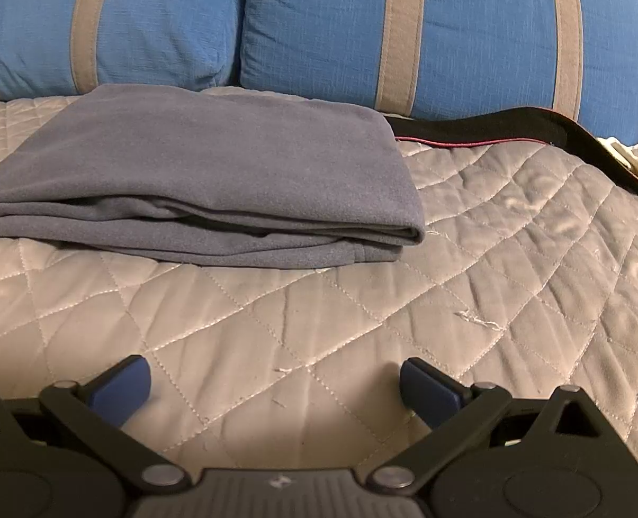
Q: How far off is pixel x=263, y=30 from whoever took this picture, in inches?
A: 15.7 in.
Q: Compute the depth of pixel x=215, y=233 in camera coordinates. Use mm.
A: 197 mm.
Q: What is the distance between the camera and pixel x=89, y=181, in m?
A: 0.186 m.
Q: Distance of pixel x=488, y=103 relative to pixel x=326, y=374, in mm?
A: 392 mm.
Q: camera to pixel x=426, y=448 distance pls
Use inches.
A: 2.6 in.
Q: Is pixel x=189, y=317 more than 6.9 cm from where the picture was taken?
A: Yep.
